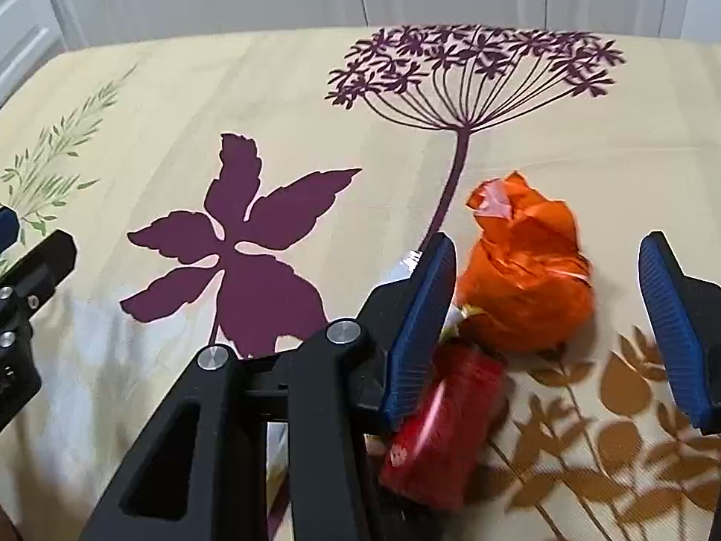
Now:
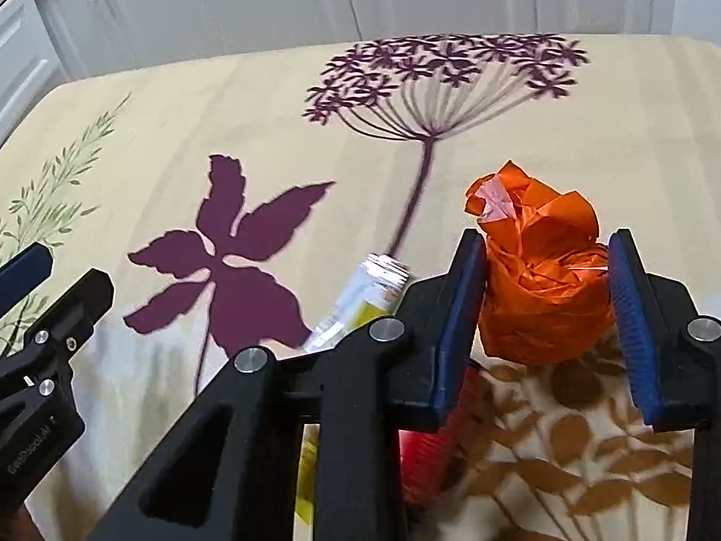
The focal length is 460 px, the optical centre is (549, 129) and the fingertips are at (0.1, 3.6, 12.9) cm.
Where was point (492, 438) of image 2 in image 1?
[539, 446]
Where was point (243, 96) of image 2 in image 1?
[258, 74]
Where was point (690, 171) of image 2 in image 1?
out of view
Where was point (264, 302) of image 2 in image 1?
[280, 294]
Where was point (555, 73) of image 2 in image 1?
[592, 71]
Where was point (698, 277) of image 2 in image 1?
out of view
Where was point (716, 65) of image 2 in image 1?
out of view
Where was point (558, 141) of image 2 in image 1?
[595, 140]
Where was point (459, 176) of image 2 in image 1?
[494, 170]
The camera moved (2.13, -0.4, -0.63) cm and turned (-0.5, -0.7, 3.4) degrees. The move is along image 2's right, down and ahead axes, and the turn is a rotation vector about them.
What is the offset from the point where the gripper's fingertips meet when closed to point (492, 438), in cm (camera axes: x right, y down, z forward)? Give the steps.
Match in image 1: (539, 446)
Lens distortion: too large to triangulate
Estimated depth ≈ 12.2 cm
Right of the camera ≈ -1.8 cm
Down from the camera ≈ 9.9 cm
Offset = (right, down, depth) − fingertips = (-1.8, 9.9, 12.2) − (0.1, 3.6, 12.9) = (-1.9, 6.3, -0.7) cm
Would closing now pinch that exact spot? no
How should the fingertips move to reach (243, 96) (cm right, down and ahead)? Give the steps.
Match in image 1: (258, 74)
Lens distortion: too large to triangulate
Estimated depth ≈ 26.2 cm
Right of the camera ≈ -20.8 cm
Down from the camera ≈ -2.2 cm
Offset = (right, down, depth) − fingertips = (-20.8, -2.2, 26.2) − (0.1, 3.6, 12.9) = (-20.9, -5.8, 13.3) cm
Would closing now pinch that exact spot? no
